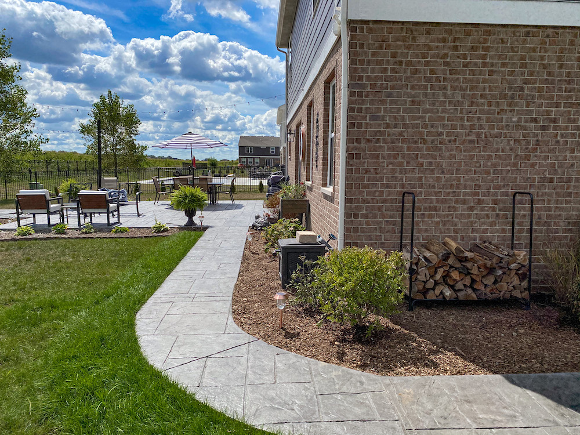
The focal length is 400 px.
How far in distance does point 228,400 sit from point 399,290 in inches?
92.6

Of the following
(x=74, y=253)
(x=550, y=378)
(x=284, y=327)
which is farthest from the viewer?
(x=74, y=253)

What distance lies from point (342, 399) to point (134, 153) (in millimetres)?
21605

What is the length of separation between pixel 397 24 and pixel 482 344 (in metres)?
3.26

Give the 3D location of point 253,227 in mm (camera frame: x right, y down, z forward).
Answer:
(-866, 239, 9320)

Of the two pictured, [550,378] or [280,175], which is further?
[280,175]

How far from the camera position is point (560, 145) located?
440 centimetres

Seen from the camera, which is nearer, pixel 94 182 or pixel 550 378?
pixel 550 378

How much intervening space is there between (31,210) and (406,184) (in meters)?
8.91

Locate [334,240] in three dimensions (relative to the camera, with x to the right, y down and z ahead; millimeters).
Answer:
(541, 280, 4836)

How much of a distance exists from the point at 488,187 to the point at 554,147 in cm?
85

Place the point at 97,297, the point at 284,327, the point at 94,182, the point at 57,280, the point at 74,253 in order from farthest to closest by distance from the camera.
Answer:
the point at 94,182
the point at 74,253
the point at 57,280
the point at 97,297
the point at 284,327

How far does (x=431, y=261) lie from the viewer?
411 cm

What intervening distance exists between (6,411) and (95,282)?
9.56 ft

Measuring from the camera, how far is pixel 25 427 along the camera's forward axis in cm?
235

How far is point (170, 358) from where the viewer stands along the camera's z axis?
3.14m

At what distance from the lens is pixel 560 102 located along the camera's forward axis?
4.36 m

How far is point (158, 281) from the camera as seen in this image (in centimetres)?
523

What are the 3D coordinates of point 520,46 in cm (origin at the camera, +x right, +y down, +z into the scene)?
(249, -185, 429)

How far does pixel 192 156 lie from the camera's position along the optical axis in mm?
15586

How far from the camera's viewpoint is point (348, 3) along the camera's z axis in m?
4.08

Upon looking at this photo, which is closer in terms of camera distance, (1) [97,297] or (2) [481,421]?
(2) [481,421]

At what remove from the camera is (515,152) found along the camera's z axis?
4.40 m
